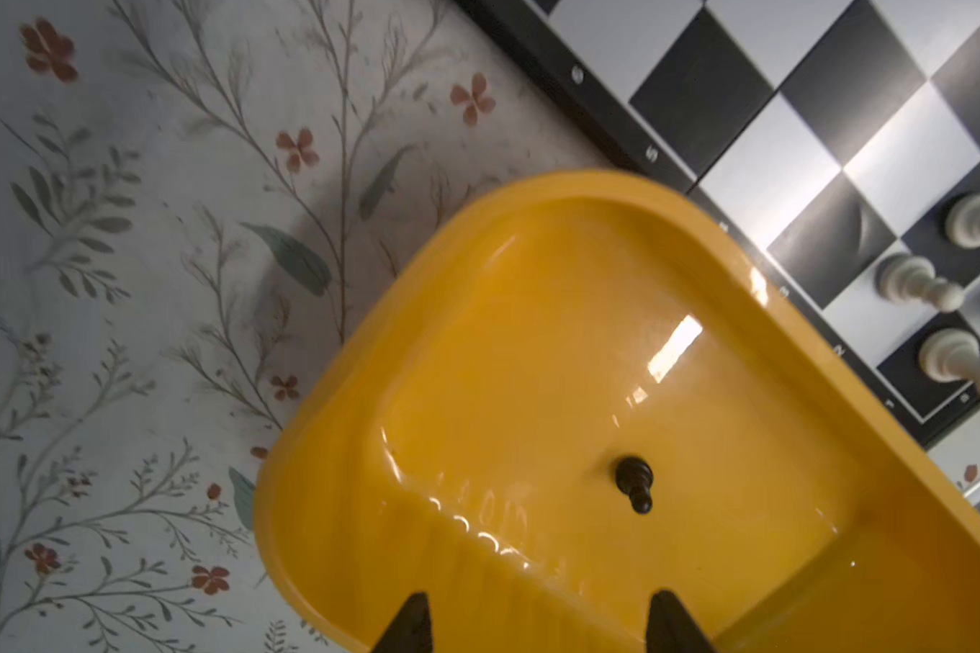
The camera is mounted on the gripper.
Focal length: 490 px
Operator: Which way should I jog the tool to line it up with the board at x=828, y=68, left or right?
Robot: right
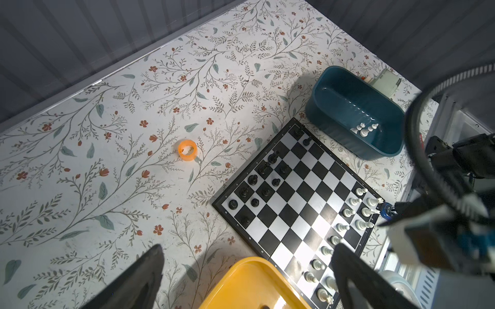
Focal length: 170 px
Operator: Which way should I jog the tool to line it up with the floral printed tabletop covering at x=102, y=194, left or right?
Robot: left
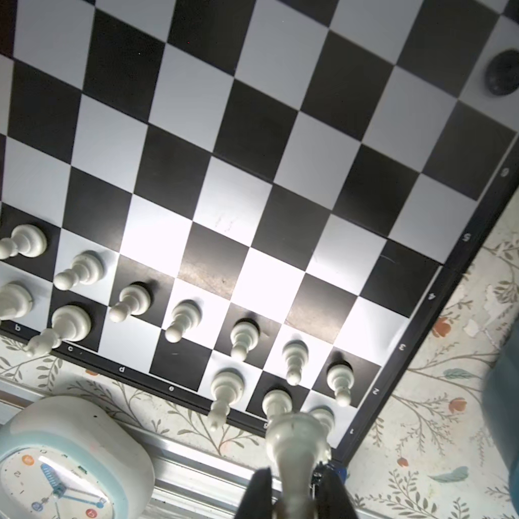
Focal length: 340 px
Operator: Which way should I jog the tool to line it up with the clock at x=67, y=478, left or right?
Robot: left
